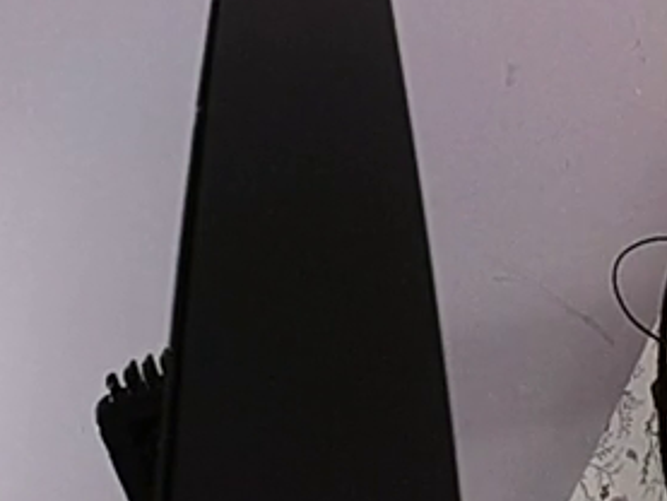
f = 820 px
In terms of depth, which comes first from the camera: the spot at (x=347, y=172) or the spot at (x=66, y=172)? -> the spot at (x=347, y=172)
Measured from the camera, is the spot at (x=451, y=201) farther than the spot at (x=367, y=150)? (Y/N) -> Y
Which of the spot at (x=176, y=497) and the spot at (x=119, y=46) is at the front, depth-wise? -> the spot at (x=176, y=497)
